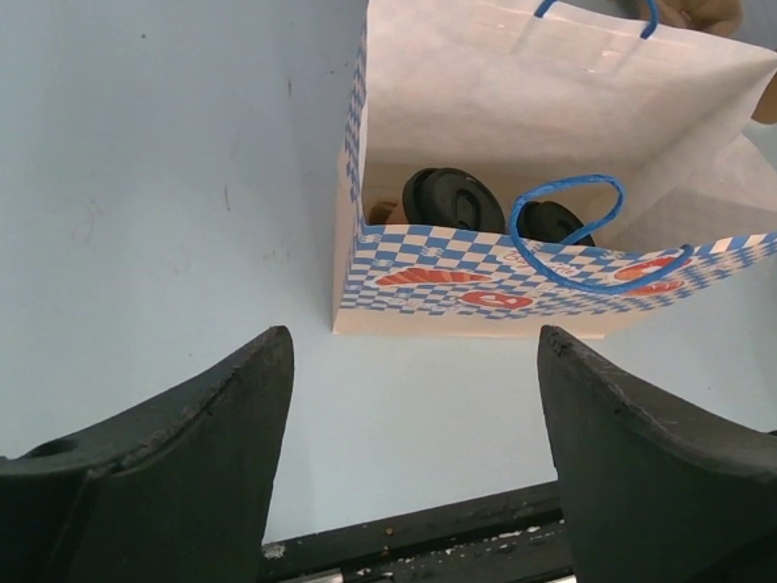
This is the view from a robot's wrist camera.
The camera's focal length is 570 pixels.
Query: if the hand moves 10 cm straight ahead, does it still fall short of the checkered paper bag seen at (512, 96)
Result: Yes
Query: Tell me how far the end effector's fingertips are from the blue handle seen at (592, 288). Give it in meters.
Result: 0.244 m
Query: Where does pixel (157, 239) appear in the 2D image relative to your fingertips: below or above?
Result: Above
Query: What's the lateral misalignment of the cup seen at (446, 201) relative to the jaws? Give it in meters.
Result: Right 0.021 m
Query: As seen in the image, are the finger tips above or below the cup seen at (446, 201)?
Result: Below
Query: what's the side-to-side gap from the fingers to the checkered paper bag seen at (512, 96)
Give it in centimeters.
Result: Right 7.3 cm
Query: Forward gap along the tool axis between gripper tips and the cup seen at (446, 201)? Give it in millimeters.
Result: 216 mm
